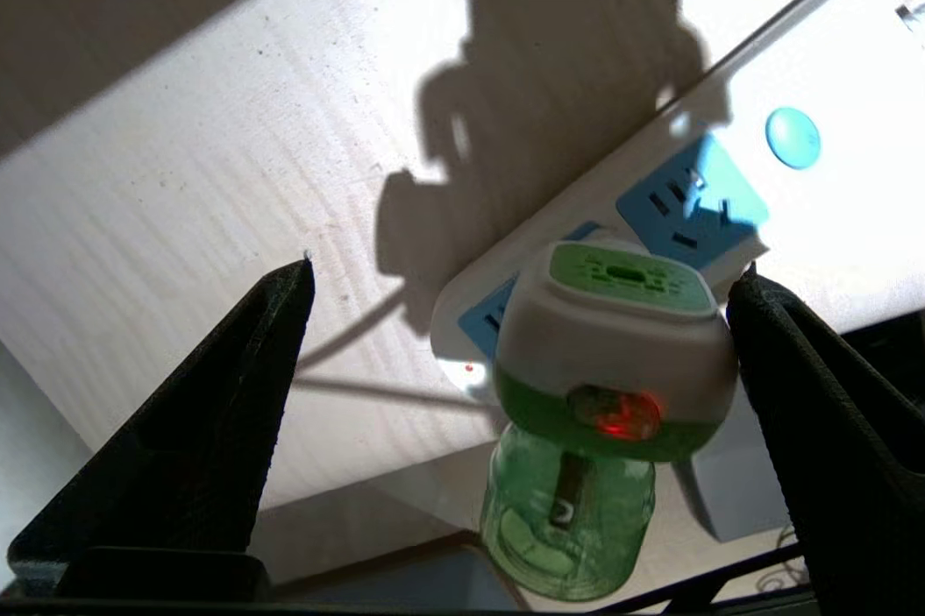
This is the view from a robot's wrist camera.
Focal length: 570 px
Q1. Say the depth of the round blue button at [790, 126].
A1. around 160 millimeters

